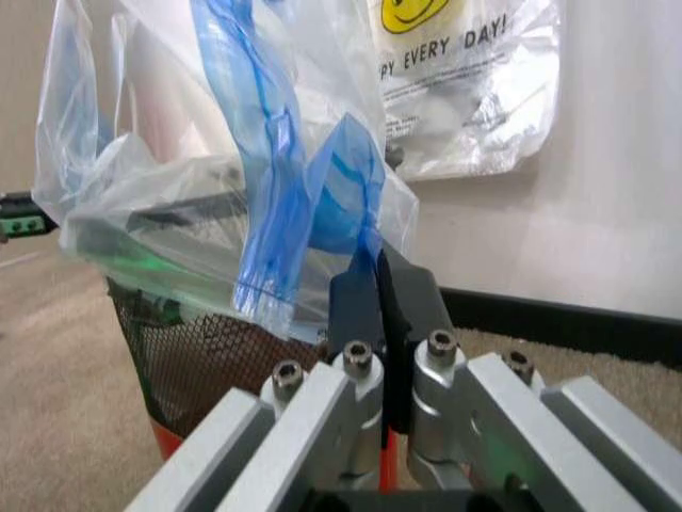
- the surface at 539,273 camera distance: 0.478 m
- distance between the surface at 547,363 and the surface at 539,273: 0.091 m
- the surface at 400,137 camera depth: 0.492 m
